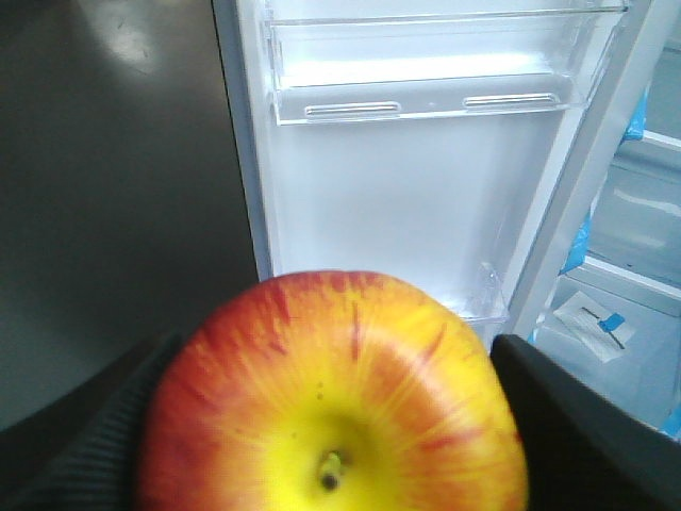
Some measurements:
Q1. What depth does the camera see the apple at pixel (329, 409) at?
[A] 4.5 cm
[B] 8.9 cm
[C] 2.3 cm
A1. B

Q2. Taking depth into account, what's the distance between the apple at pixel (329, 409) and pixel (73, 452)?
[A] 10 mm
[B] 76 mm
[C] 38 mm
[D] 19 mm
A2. C

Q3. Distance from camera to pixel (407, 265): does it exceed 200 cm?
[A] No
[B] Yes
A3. A

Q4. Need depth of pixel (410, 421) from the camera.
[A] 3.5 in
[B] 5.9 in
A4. A

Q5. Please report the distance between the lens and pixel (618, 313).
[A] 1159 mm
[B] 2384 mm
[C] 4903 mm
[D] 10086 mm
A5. A

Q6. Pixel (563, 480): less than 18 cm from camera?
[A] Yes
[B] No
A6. A

